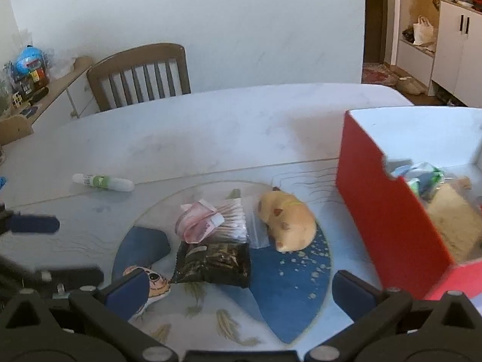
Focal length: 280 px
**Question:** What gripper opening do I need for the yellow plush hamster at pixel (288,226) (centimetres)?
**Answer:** 4.6 centimetres

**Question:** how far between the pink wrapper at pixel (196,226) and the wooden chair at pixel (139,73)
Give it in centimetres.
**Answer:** 105.6 centimetres

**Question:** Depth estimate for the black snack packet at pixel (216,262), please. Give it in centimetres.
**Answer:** 24.8 centimetres

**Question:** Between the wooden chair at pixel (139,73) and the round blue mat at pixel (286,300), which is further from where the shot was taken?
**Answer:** the wooden chair

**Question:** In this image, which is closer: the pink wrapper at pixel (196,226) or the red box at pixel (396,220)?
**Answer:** the red box

